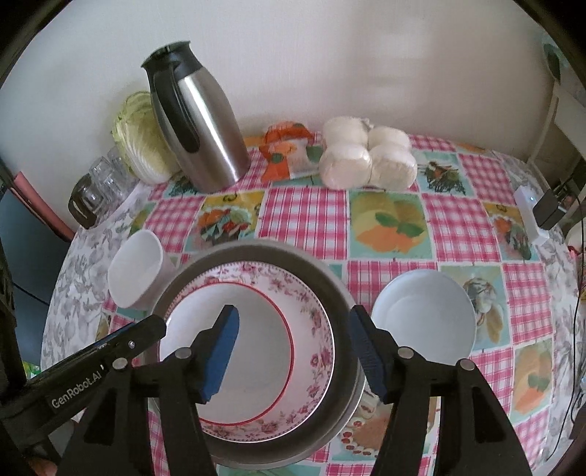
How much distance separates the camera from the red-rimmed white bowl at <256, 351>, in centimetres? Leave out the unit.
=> 21.2
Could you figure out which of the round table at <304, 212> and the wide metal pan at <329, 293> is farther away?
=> round table
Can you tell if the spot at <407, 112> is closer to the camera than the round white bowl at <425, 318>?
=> No
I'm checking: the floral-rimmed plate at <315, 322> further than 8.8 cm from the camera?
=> Yes
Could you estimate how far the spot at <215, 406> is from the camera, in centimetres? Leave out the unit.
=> 17.7
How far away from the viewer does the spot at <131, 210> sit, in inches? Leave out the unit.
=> 16.5
